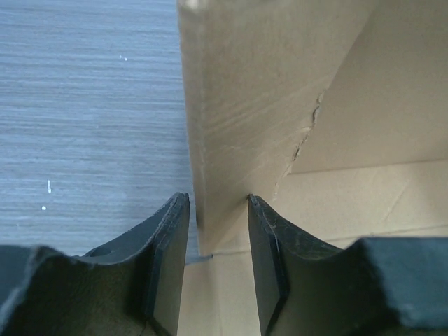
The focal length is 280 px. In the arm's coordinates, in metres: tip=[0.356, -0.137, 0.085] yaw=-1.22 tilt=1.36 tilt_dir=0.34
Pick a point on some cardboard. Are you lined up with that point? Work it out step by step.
Cardboard: pixel (365, 159)
Where the gripper would land if lowered vertically: (218, 203)
Error right in the image: about 0.123 m
Error up in the image: about 0.058 m
Image right, in the arm's axes = (cos(yaw), sin(yaw)) = (cos(-1.22), sin(-1.22)) = (0.344, -0.939)
Image up, in the arm's axes = (-sin(yaw), cos(yaw)) = (0.939, 0.344)
Move = error right * image right + error up * image up = 0.123 * (0.344, -0.939) + 0.058 * (0.939, 0.344) = (0.097, -0.096) m
New position = tip + move = (0.356, -0.137) + (0.097, -0.096) = (0.453, -0.233) m
Length of the move = sqrt(0.097^2 + (-0.096)^2) = 0.136 m
Lined up (within 0.02 m)? 0.136 >= 0.02, so no
